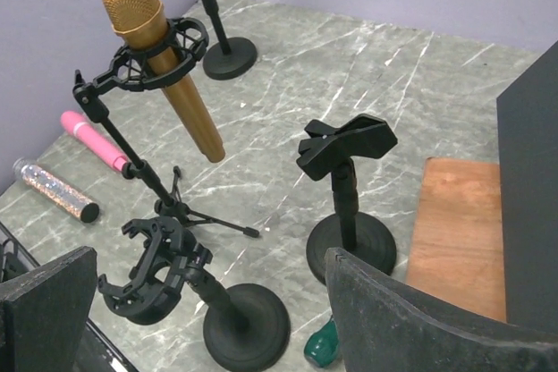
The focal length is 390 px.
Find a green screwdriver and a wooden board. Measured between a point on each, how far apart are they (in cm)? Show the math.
Green screwdriver: at (320, 350), depth ~ 42.1 cm
Wooden board: at (457, 240), depth ~ 45.4 cm
Offset across the image ~ 20.6 cm
Depth offset = 45.4 - 42.1 = 3.3 cm
Distance = sqrt(offset across the image**2 + depth offset**2) = sqrt(20.6**2 + 3.3**2) = 20.9 cm
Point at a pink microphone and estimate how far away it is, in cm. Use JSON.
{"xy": [75, 123], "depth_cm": 75.4}
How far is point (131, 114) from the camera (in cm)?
77.8
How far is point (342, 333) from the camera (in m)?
0.124
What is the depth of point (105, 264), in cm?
60.7
